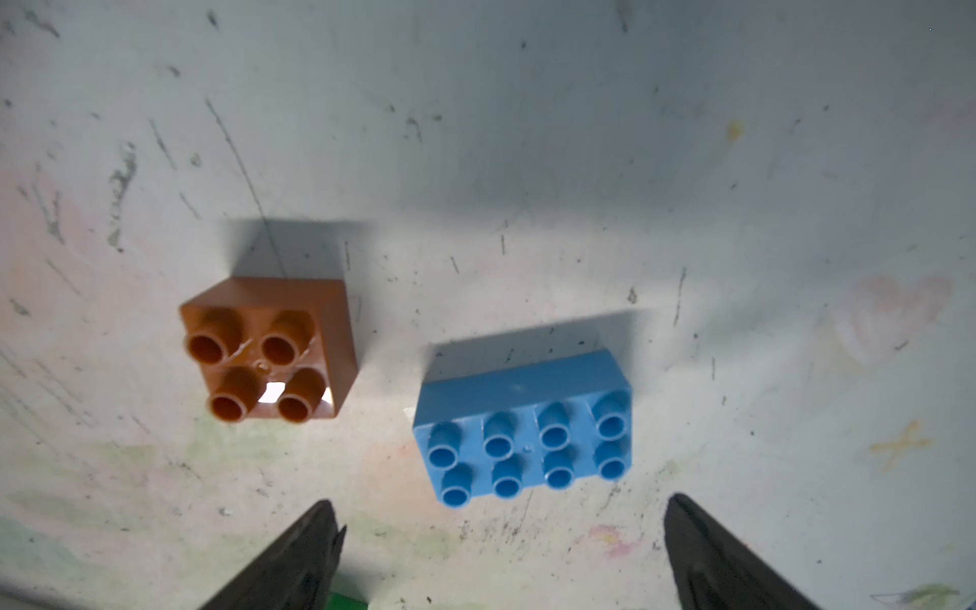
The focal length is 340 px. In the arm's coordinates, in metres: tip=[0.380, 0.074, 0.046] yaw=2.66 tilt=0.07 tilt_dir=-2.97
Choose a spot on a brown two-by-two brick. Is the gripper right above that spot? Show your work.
Brown two-by-two brick: at (265, 348)
Where the gripper would land: (493, 474)
Offset right in the image ≈ -0.057 m
Offset up in the image ≈ 0.044 m
Image right, in the arm's axes = (cos(yaw), sin(yaw)) = (cos(2.66), sin(2.66)) = (-0.886, 0.463)
Image up, in the arm's axes = (-sin(yaw), cos(yaw)) = (-0.463, -0.886)
Move = offset right · image right + offset up · image up = -0.057 · (-0.886, 0.463) + 0.044 · (-0.463, -0.886) = (0.030, -0.065) m
New position = tip + move = (0.380, 0.074) + (0.030, -0.065) = (0.410, 0.009) m
Distance to move = √(0.030² + (-0.065)²) = 0.072 m
Lined up (within 0.02 m)? 0.072 ≥ 0.02, so no
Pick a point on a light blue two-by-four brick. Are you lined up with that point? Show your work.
Light blue two-by-four brick: at (522, 427)
Where the gripper would land: (493, 474)
Offset right in the image ≈ 0.009 m
Offset up in the image ≈ 0.014 m
Image right, in the arm's axes = (cos(yaw), sin(yaw)) = (cos(2.66), sin(2.66)) = (-0.886, 0.463)
Image up, in the arm's axes = (-sin(yaw), cos(yaw)) = (-0.463, -0.886)
Move = offset right · image right + offset up · image up = 0.009 · (-0.886, 0.463) + 0.014 · (-0.463, -0.886) = (-0.014, -0.008) m
New position = tip + move = (0.380, 0.074) + (-0.014, -0.008) = (0.366, 0.066) m
Distance to move = √((-0.014)² + (-0.008)²) = 0.016 m
Lined up (within 0.02 m)? 0.016 < 0.02, so yes
